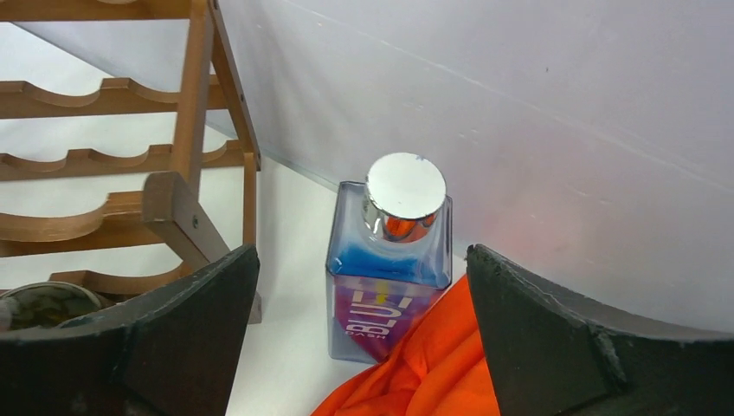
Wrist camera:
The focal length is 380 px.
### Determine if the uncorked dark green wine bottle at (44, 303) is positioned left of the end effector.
yes

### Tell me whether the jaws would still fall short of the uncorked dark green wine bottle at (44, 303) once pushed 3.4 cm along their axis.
no

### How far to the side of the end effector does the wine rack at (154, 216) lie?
10.4 cm to the left

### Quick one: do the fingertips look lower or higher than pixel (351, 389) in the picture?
higher

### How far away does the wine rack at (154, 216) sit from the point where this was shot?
18.6 cm

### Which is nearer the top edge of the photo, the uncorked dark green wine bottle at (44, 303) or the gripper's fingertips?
the gripper's fingertips

